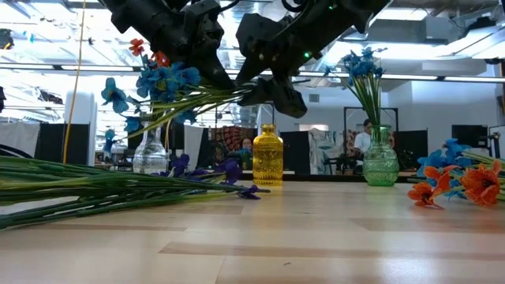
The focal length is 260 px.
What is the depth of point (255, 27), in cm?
32.2
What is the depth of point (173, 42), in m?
0.380
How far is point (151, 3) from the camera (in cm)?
39.5
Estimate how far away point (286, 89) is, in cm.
34.0
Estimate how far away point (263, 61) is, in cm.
32.2
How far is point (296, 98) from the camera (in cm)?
34.7
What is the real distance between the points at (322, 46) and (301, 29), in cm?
3.8
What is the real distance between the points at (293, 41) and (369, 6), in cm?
10.8
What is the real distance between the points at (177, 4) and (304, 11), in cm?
21.2
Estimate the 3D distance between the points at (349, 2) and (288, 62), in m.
0.101
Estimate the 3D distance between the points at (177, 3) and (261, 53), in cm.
20.5
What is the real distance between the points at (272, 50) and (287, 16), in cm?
7.3
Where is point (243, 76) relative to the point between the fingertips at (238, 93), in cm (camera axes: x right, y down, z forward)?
0.8, -2.8, -0.2
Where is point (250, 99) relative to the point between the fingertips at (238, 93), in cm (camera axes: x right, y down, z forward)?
2.1, 1.6, -3.2
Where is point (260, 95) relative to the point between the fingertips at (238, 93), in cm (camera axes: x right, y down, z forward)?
3.7, 1.1, -3.8
